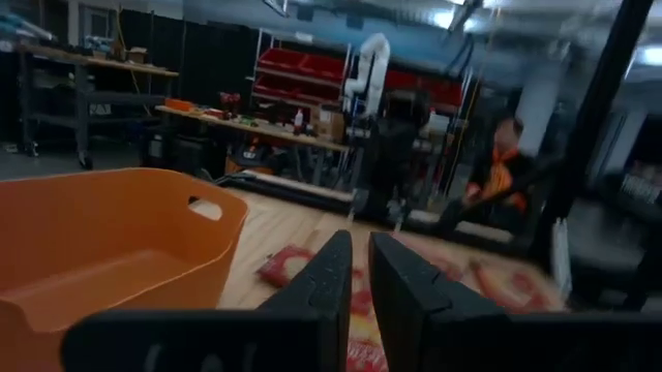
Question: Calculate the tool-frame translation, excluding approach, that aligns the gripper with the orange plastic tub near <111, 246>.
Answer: Left: 0.286m, then down: 0.151m.

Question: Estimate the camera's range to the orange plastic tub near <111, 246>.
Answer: Around 0.410m.

